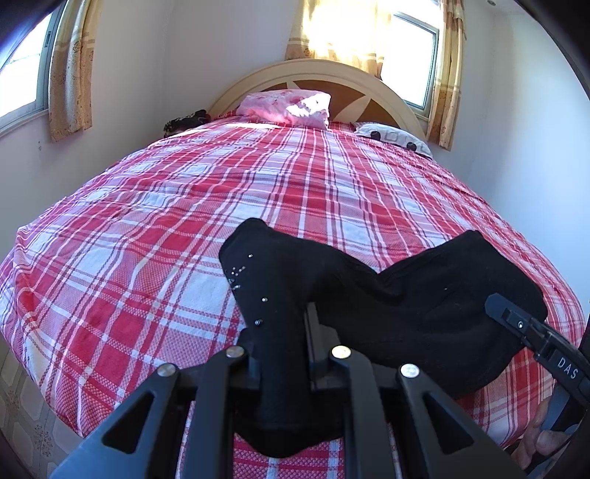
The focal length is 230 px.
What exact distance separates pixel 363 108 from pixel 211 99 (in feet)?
4.027

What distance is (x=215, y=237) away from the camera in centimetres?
27.2

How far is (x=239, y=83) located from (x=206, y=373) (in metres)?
1.924

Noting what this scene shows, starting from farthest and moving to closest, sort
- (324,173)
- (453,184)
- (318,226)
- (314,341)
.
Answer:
(453,184) > (324,173) > (318,226) > (314,341)

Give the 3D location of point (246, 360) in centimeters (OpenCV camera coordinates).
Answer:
(-1.7, 4.4, 8.2)

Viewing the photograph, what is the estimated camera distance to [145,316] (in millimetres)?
167

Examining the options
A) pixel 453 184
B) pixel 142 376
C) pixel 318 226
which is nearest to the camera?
pixel 142 376

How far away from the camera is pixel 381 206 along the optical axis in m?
0.419

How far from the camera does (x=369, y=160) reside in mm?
747

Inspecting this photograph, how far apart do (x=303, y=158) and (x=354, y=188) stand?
186 millimetres

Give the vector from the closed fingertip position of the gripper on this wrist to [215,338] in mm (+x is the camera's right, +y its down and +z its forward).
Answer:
(-58, 35, 36)

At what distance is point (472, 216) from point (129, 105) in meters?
2.039

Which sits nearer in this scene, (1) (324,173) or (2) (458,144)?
(1) (324,173)

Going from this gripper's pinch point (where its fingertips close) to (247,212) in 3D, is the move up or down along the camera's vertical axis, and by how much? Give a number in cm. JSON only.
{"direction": "up", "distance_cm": 9.3}

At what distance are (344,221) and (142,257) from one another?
11.43 inches

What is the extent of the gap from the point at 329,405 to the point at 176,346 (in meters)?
0.134

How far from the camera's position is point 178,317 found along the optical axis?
17.5 centimetres

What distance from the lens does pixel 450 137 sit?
1.364 m

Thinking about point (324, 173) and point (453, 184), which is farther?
point (453, 184)

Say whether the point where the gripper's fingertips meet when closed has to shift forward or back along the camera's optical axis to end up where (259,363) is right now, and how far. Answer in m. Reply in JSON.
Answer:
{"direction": "back", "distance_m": 0.049}

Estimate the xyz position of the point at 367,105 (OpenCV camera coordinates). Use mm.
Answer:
(629, -1147, 1422)

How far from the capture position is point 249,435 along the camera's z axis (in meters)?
0.066

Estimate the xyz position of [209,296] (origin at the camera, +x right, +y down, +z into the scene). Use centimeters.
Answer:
(-7.2, 4.1, 19.8)

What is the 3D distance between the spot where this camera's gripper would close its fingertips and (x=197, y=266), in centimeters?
13.6

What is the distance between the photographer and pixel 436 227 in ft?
1.252

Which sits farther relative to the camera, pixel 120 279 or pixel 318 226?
pixel 318 226

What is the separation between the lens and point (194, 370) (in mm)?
73
